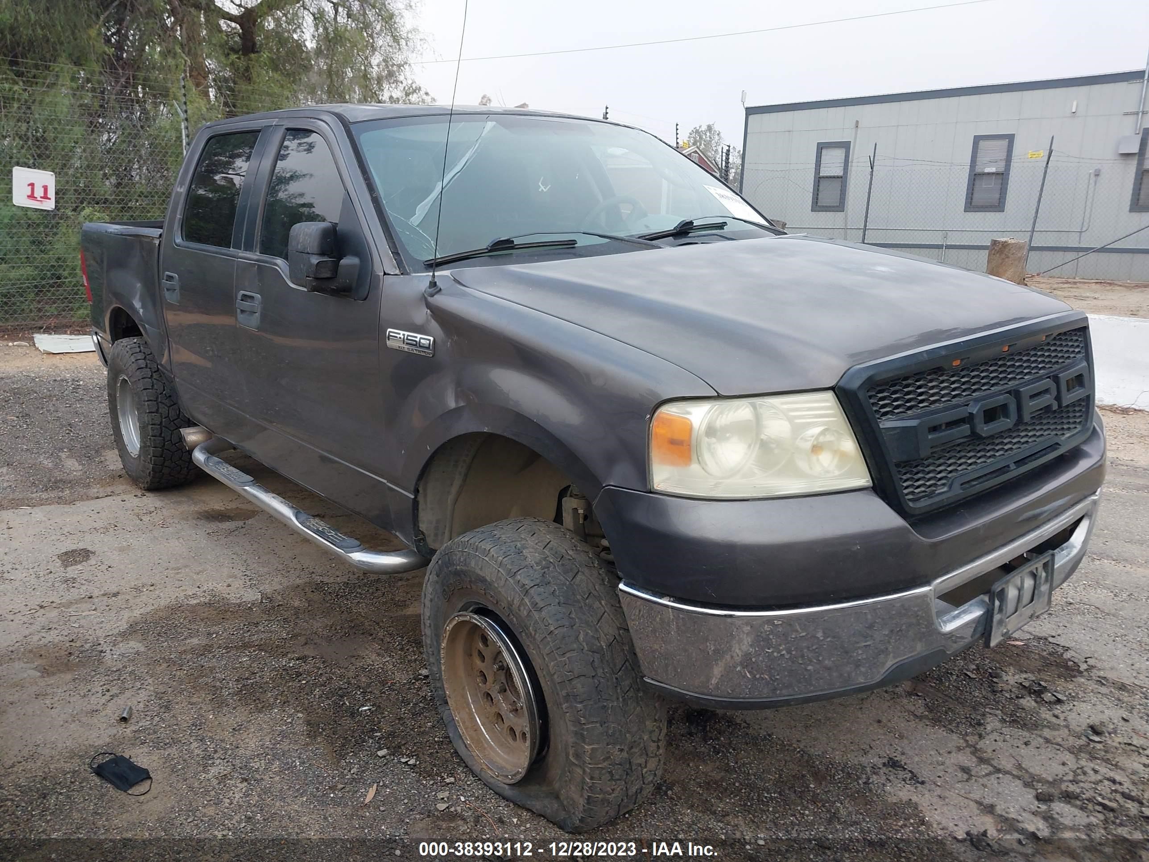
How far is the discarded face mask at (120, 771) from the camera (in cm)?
270.3
